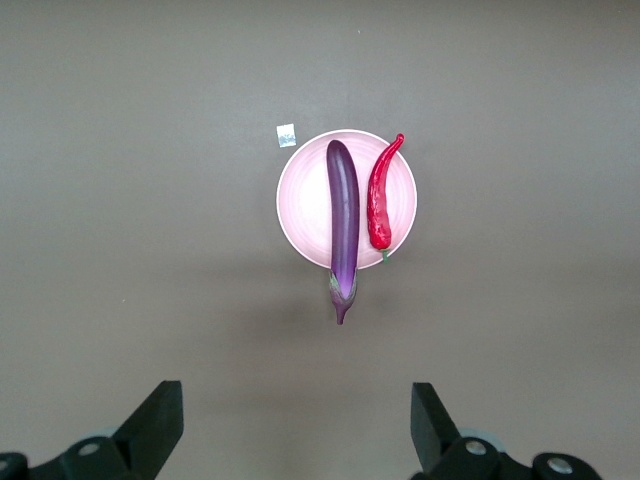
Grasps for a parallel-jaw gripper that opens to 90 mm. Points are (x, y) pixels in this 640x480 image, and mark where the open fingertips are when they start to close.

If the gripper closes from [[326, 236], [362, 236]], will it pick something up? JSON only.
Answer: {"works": true}

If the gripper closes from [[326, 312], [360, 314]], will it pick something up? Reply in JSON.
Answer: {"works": false, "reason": "off_balance"}

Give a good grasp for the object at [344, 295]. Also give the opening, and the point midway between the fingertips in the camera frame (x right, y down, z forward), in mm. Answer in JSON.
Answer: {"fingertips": [[324, 235], [364, 233]], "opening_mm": 57, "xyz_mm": [30, -14, 550]}

